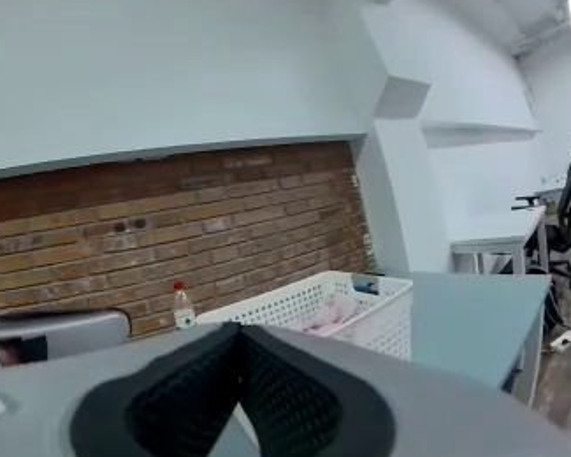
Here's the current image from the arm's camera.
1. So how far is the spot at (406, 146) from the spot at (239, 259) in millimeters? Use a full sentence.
The straight-line distance between the spot at (406, 146) and the spot at (239, 259) is 1010 mm.
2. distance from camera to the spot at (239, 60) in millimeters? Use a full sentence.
The depth of the spot at (239, 60) is 916 mm.
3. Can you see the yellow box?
No.
